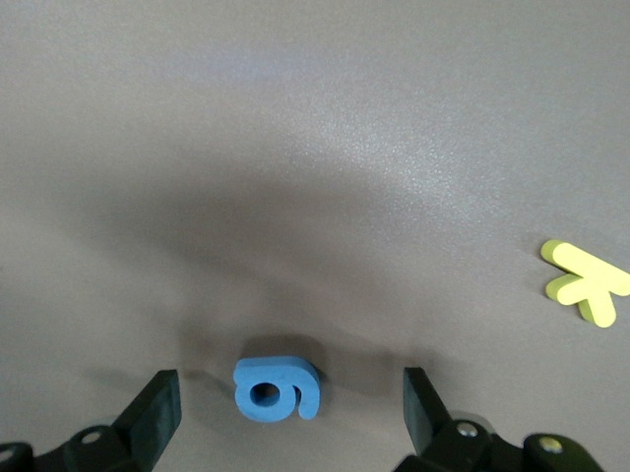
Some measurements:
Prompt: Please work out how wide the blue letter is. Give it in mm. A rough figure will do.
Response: 33 millimetres

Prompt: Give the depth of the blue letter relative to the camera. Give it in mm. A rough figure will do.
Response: Its depth is about 153 millimetres.

